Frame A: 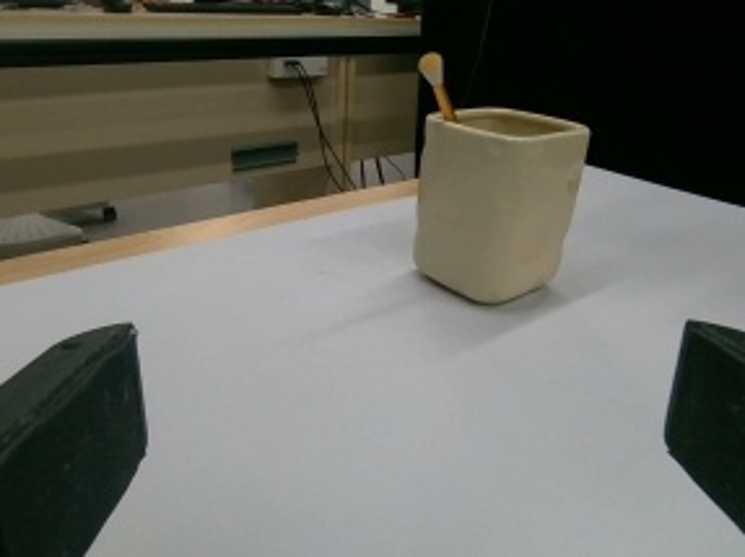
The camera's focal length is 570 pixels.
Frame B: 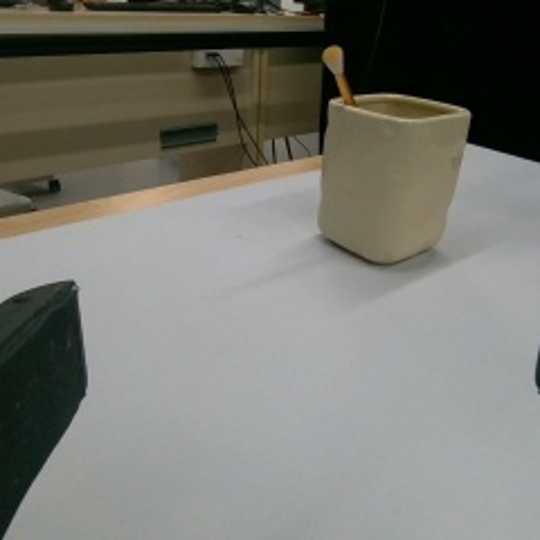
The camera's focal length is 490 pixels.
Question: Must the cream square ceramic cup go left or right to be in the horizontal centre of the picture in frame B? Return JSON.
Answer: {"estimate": "left"}

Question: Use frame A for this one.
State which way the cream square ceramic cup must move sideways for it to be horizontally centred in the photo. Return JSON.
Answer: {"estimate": "left"}

